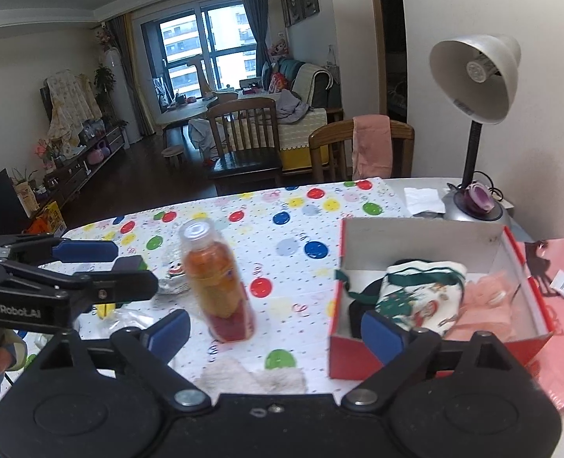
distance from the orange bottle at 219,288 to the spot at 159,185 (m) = 2.73
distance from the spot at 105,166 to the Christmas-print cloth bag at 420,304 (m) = 4.52
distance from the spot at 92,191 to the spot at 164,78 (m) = 2.53
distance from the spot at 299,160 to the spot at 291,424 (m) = 2.12
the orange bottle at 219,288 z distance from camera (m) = 0.34
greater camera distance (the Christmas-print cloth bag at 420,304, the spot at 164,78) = spot at 164,78
